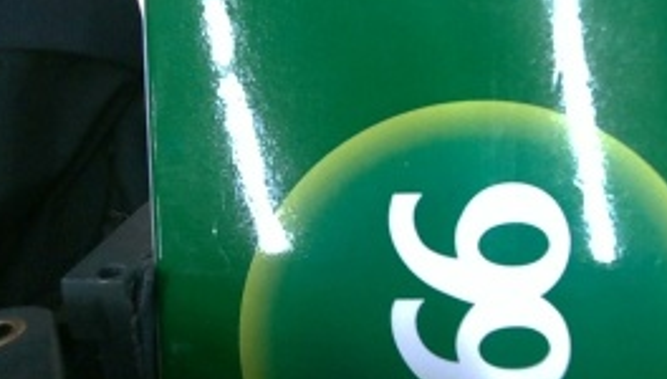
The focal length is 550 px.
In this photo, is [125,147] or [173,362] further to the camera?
[125,147]

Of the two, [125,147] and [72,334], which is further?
[125,147]

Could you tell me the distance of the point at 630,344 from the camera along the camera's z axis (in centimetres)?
6.4

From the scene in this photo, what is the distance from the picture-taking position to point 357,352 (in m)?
0.069

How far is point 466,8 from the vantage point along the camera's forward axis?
0.202 feet

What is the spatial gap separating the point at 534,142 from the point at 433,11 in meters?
0.020

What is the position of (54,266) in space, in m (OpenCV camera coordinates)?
(-0.167, 0.046, 0.355)

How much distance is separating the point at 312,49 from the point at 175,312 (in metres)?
0.037

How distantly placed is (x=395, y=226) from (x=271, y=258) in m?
0.016

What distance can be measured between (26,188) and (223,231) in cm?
28.3

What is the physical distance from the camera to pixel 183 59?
68mm

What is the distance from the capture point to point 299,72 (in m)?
0.066

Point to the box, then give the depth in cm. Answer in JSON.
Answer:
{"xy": [473, 210], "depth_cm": 6.4}

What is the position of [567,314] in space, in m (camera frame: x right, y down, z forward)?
(0.029, 0.015, 0.065)

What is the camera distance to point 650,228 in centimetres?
6.2

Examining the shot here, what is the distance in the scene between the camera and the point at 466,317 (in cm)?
6.6

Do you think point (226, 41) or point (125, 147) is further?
point (125, 147)

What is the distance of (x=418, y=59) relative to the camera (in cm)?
6.3
